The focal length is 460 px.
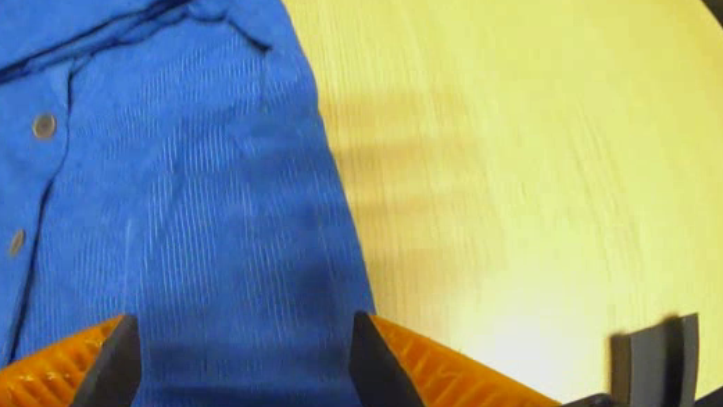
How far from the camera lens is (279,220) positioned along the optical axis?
0.232 metres

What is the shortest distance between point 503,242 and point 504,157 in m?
0.055

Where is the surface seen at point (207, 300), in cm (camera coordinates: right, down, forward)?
(-7.5, 5.8, 21.1)

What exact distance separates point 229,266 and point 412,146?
12.7cm

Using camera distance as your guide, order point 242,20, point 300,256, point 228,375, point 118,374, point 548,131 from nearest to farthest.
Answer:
point 118,374 < point 228,375 < point 300,256 < point 548,131 < point 242,20

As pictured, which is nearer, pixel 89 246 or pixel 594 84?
pixel 89 246

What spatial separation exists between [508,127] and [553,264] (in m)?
0.094

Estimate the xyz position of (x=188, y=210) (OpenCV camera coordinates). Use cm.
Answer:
(-9.5, 0.5, 23.2)

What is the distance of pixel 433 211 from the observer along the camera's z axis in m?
0.239

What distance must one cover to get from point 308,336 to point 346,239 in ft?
0.193

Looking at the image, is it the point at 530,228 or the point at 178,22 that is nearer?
the point at 530,228

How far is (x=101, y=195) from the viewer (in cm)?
23.3

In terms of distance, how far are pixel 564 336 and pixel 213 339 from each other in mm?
182

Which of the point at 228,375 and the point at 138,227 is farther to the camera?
the point at 138,227

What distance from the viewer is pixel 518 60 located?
274 millimetres

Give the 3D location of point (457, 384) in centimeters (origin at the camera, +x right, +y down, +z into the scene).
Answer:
(3.0, 5.6, 11.2)

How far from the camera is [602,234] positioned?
0.229m

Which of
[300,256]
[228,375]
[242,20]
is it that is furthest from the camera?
[242,20]

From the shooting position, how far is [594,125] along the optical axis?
0.253 m

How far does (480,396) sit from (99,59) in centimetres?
34.7

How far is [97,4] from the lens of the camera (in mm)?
280

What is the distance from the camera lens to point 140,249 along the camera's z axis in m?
0.221

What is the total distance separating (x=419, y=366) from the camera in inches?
4.83
